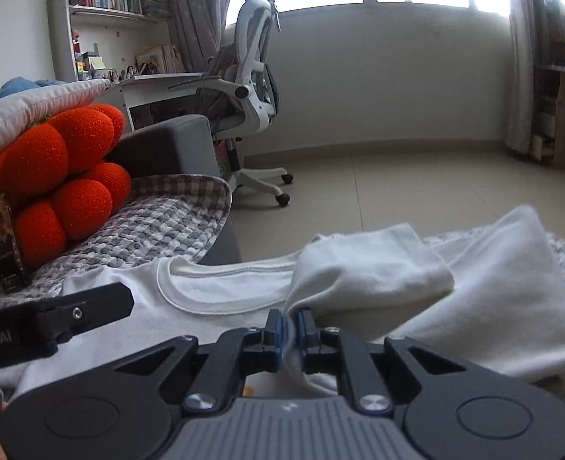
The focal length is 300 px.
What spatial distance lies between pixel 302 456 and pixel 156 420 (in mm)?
29

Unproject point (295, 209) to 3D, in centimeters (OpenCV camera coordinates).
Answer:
(6.6, -11.0, 155.3)

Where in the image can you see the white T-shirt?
(365, 275)

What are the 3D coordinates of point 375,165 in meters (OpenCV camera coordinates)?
(0.637, -0.450, 1.955)

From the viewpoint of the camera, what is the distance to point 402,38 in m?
1.59

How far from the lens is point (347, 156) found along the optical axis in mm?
1980

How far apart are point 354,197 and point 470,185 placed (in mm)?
726

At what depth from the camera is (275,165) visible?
210.2cm

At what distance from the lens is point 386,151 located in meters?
1.92

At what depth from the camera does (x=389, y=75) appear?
171.3 centimetres

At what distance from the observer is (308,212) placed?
4.856 ft

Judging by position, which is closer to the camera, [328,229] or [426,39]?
[328,229]

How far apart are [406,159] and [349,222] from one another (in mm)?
941

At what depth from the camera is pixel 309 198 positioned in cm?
166.7

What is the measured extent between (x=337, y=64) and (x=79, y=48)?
63.18 inches

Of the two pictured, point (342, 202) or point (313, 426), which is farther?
point (342, 202)

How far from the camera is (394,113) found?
180.9 centimetres

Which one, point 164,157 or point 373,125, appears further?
point 373,125

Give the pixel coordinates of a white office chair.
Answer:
(254, 100)
